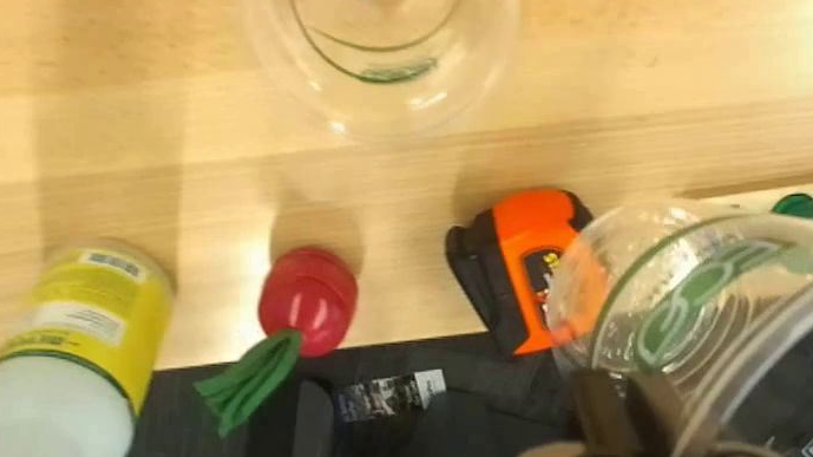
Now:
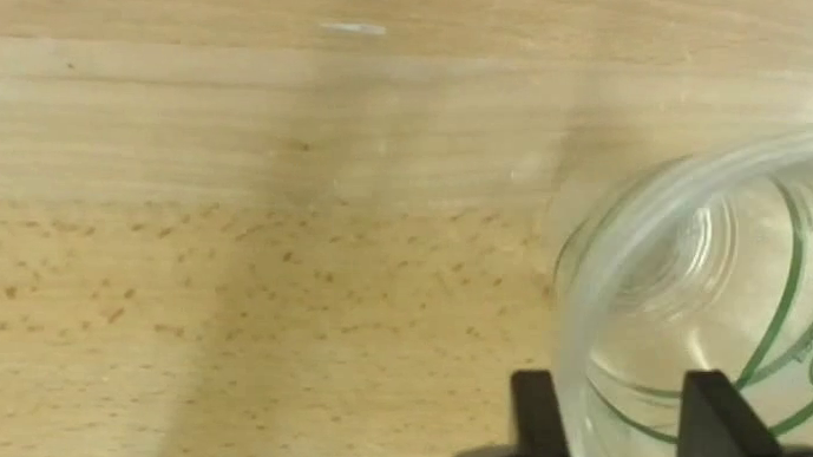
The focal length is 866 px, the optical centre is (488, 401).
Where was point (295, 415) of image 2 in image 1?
[142, 44]
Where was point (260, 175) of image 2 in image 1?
out of view
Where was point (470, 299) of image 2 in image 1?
out of view
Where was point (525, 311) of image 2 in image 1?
out of view
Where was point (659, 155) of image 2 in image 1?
out of view
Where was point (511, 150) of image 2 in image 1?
out of view
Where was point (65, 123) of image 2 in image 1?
out of view
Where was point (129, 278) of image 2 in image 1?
out of view
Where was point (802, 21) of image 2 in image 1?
out of view
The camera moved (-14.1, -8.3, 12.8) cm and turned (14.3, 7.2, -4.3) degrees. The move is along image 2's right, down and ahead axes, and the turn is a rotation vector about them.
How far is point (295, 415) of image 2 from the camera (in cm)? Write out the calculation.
Same point in image 1: (142, 44)
Lens distortion: small
With the camera's turn undone = (142, 44) rotated by (-14.3, -7.2, 4.3) degrees = (59, 237)
Shift in x = 59 - 295 = -236 px
Pixels from centre = 59 - 488 = -429 px
Depth = (focal length * move right - pixels from centre * move ahead) / shift = (866 * (-14.1) - (-429) * 12.8) / (-236) = (-12210.6 - (-5491.2)) / (-236) = -6719.4 / (-236) = 28.5 cm
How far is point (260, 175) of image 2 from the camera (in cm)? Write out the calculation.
Same point in image 1: out of view, so can't triangulate
Depth by eye ≈ 25.0 cm
